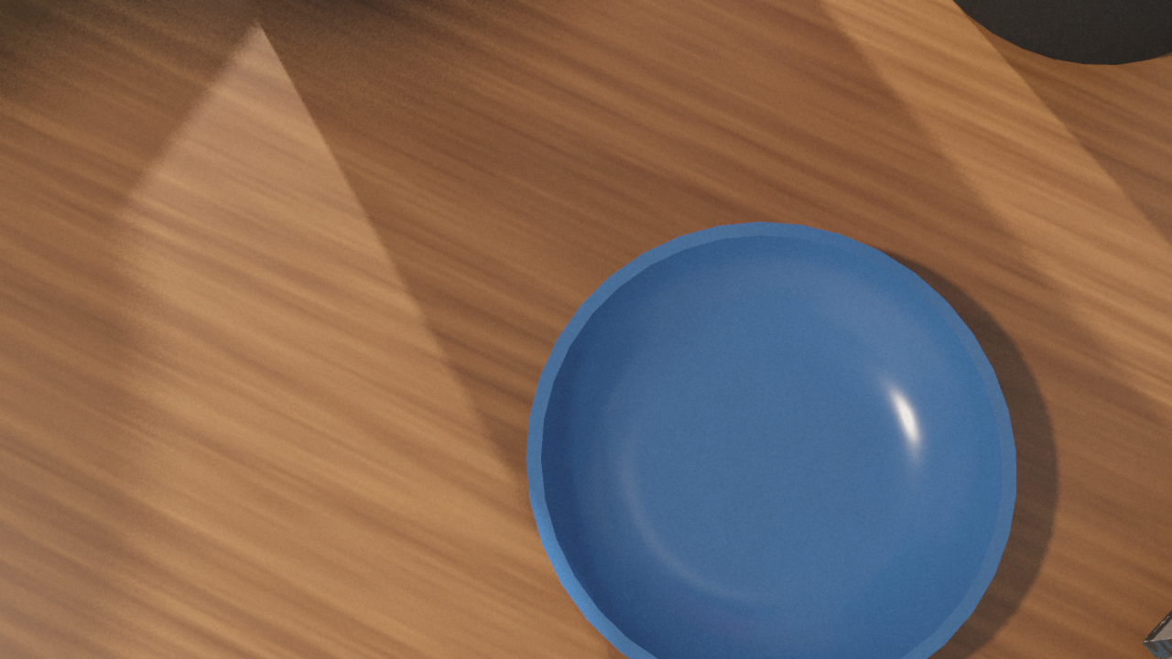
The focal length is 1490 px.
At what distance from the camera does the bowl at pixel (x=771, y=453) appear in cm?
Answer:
31.9
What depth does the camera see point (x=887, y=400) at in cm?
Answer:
32.2
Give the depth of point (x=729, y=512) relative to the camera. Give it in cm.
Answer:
31.6
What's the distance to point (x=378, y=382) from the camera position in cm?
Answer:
32.4
